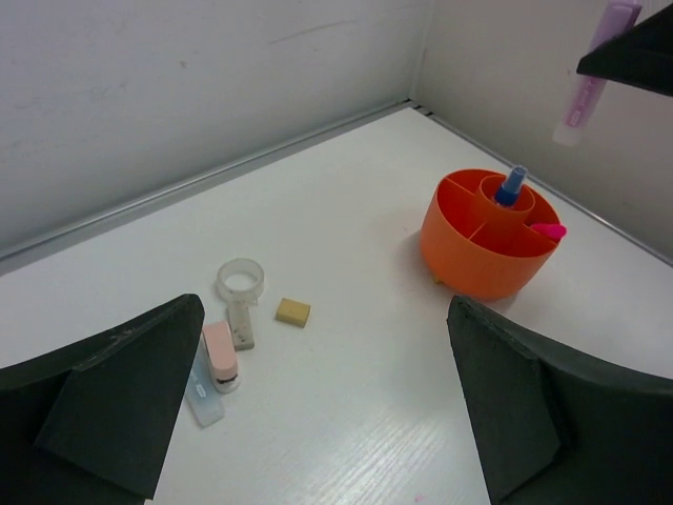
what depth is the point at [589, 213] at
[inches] Around 25.7 inches.
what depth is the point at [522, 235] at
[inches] Around 17.6 inches.
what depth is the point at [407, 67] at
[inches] Around 32.0 inches.
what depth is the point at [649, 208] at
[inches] Around 26.3 inches.
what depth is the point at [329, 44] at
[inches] Around 25.3 inches.
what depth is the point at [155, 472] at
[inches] Around 4.5 inches.
